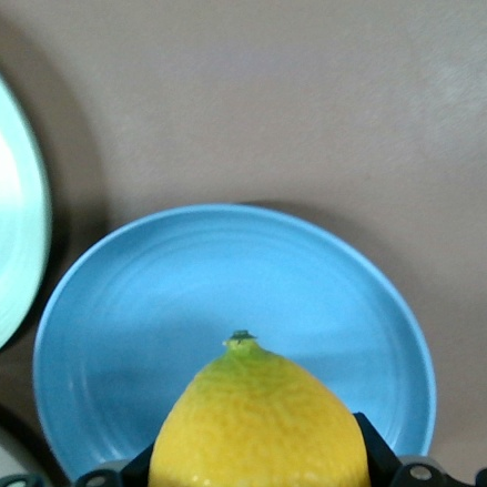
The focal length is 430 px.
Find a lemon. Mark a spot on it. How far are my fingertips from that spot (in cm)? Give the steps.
Where the fingertips would meet: at (274, 424), depth ≈ 16.4 cm
Lemon: at (259, 447), depth ≈ 9.7 cm
Forward = object depth - fingertip depth = 9.7 - 16.4 = -6.7 cm
Right of the fingertips ≈ 0.1 cm
Down from the fingertips ≈ -1.9 cm
Distance = sqrt(forward^2 + right^2 + down^2) = sqrt((-6.7)^2 + 0.1^2 + (-1.9)^2) = 7.0 cm
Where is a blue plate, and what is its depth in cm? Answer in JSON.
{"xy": [146, 334], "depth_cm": 22.1}
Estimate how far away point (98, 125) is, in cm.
20.5
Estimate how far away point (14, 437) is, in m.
0.257
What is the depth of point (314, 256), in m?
0.196
